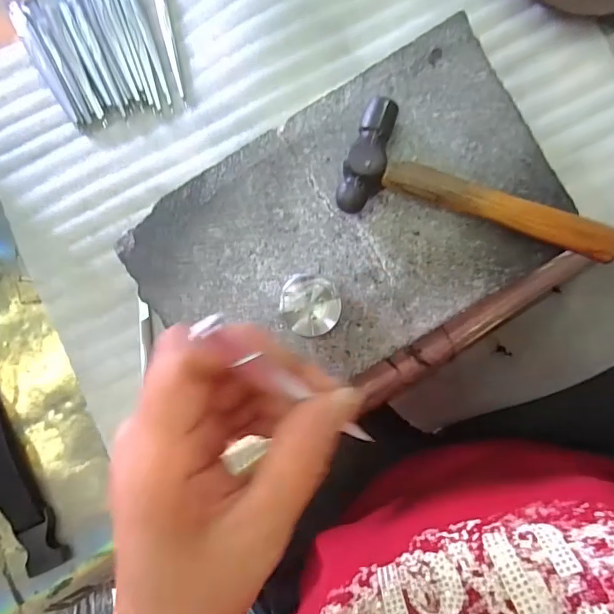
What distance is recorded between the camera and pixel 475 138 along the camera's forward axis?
0.849 ft

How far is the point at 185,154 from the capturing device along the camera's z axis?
0.32 m

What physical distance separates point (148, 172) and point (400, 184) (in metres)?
0.19

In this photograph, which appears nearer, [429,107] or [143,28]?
[429,107]

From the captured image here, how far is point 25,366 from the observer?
330 millimetres

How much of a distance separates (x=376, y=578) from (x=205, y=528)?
0.418 feet

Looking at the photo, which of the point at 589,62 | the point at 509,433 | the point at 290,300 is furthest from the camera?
the point at 509,433

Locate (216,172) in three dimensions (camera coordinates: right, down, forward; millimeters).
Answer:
(-54, -81, 264)

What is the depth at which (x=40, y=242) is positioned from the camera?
32.6 centimetres

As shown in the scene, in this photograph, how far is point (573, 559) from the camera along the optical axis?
0.20m

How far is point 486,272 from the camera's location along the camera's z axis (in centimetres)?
26.0

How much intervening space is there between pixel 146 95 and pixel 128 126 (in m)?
0.03

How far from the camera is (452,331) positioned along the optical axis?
0.32 metres

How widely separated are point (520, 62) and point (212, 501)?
1.123 feet

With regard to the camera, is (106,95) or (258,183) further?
(106,95)

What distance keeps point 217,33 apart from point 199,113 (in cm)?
5.8

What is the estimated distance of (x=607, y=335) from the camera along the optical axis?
38.6cm

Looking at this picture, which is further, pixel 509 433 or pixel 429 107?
pixel 509 433

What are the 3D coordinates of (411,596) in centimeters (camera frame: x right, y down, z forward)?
(4.9, 13.4, 21.6)

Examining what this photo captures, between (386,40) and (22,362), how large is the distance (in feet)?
1.17

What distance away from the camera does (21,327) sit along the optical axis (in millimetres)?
330

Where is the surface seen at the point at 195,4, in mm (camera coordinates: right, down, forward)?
(-81, -221, 314)

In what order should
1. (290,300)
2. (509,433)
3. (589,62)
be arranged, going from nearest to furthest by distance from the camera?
(290,300), (589,62), (509,433)
